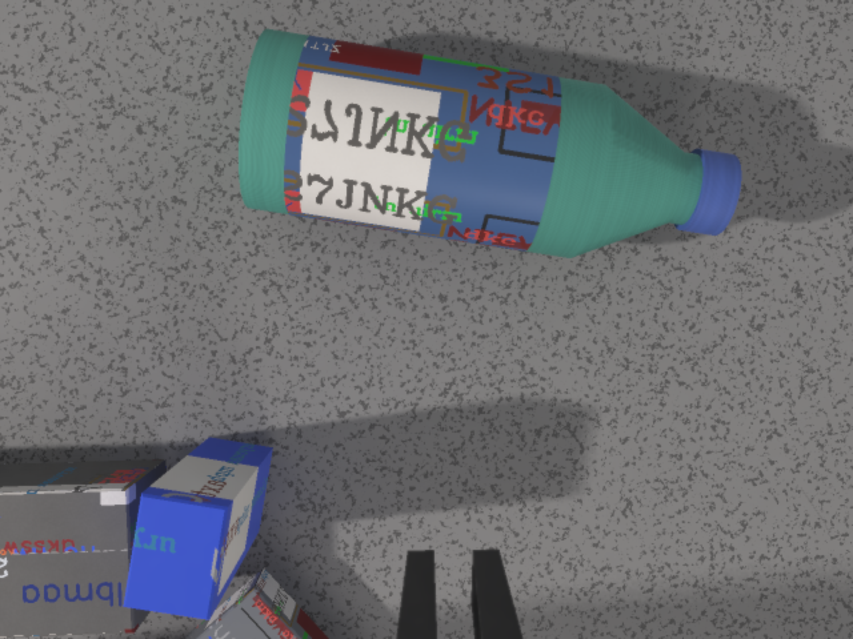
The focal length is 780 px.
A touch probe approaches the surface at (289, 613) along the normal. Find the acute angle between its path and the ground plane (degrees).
0 degrees
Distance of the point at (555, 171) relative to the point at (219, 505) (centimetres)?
15 centimetres
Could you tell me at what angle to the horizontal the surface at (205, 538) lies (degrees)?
0 degrees
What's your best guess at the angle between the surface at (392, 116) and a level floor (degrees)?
4 degrees
